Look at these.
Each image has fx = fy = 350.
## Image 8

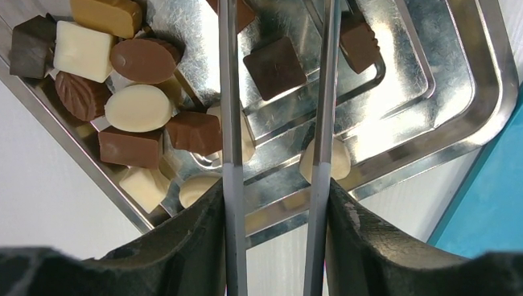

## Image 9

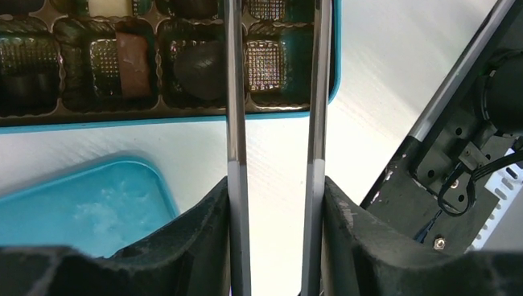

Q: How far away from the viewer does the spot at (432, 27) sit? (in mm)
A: 251
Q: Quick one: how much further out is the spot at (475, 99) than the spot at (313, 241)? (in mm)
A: 144
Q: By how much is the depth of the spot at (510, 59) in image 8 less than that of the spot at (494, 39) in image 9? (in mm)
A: 77
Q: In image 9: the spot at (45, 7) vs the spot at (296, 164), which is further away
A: spot at (296, 164)
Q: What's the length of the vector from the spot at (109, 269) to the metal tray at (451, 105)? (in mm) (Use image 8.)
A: 216
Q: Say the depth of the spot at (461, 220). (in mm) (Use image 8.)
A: 241
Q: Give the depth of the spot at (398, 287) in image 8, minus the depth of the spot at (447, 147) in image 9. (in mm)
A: -216
